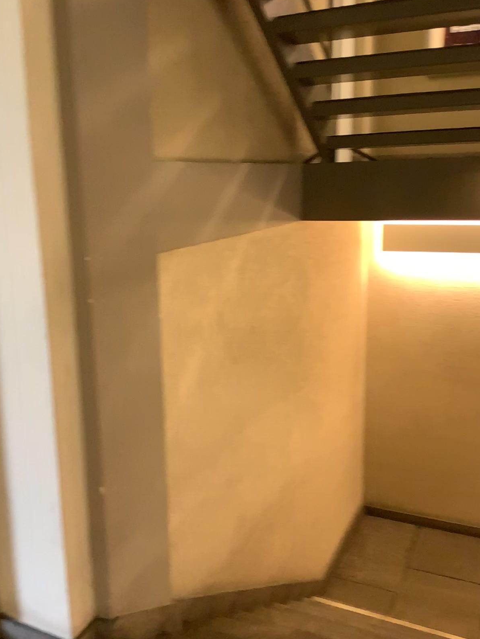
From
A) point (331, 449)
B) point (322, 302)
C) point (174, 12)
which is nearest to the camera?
point (174, 12)

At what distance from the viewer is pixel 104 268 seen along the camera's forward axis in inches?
91.2

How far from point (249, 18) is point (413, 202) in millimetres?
1433

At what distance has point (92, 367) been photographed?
230cm

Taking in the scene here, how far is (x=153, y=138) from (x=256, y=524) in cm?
246

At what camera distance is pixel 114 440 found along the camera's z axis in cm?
251

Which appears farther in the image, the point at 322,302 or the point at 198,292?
the point at 322,302

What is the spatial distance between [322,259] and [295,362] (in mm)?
852

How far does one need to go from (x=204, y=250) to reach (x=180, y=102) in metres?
0.72

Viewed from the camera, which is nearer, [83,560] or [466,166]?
[83,560]

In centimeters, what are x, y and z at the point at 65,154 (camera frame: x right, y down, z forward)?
(-58, -55, 212)

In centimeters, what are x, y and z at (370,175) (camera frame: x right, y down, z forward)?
(79, -88, 390)

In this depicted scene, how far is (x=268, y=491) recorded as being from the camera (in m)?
4.05

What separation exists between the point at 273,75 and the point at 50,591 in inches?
104

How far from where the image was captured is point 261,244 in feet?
12.4

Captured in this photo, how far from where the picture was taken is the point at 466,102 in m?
3.36

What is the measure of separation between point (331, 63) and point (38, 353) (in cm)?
208

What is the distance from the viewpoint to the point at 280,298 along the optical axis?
405cm

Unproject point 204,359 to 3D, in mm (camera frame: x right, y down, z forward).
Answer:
(-182, 203, 3293)

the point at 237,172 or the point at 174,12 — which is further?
the point at 237,172

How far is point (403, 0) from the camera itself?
2.77 metres

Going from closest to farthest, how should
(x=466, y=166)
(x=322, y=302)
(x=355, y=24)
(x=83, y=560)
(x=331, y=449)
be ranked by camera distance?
(x=83, y=560) < (x=355, y=24) < (x=466, y=166) < (x=322, y=302) < (x=331, y=449)

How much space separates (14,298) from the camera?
2.17 meters
